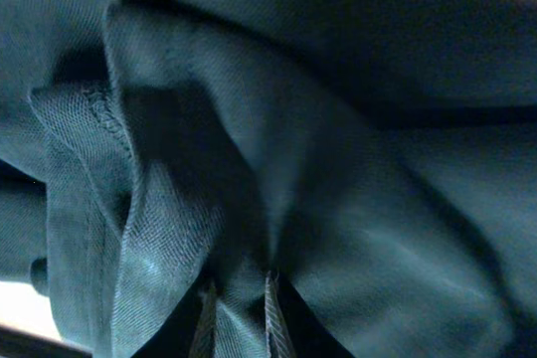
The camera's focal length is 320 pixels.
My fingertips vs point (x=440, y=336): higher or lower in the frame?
In the frame, the fingertips appear higher than point (x=440, y=336).

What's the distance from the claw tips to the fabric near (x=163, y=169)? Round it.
4 cm in a straight line.

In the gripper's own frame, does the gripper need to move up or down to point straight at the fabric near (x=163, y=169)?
It's up.

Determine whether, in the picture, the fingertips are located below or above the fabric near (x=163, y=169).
In the picture, the fingertips are below the fabric near (x=163, y=169).

